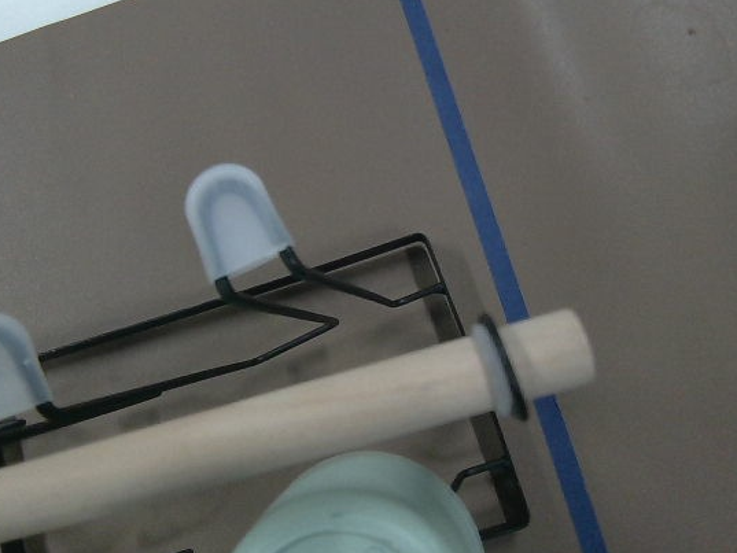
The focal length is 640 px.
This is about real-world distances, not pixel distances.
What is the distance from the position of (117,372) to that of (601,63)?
275 mm

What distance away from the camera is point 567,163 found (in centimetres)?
29.9

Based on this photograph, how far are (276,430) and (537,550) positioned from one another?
201mm

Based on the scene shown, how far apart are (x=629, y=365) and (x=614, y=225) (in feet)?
0.21

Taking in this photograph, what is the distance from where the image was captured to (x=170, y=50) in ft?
1.10

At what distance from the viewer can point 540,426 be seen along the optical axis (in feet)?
0.92

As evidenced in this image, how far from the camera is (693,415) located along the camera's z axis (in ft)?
0.90

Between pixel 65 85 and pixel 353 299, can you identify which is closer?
pixel 353 299

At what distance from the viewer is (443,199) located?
30.2 cm

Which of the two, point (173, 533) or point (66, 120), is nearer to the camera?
point (173, 533)

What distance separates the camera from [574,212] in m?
0.29

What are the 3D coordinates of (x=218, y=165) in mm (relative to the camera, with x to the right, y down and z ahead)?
(-75, -56, 319)

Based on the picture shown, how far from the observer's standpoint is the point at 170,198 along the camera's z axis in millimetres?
319

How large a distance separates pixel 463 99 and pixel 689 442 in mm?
184

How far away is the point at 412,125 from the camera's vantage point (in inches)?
12.24

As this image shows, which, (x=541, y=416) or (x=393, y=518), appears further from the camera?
(x=541, y=416)

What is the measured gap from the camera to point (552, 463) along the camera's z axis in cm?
27.6

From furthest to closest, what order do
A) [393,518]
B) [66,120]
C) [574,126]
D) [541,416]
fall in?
[66,120]
[574,126]
[541,416]
[393,518]

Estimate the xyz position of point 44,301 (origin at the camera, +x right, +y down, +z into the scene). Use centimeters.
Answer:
(-16.3, 1.2, 31.8)

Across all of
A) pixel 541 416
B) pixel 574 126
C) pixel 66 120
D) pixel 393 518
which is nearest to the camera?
pixel 393 518

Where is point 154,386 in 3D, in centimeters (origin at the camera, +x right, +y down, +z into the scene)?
(-10.2, 5.2, 30.0)

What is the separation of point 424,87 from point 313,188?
0.07m

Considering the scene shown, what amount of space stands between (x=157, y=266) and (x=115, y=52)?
121 millimetres
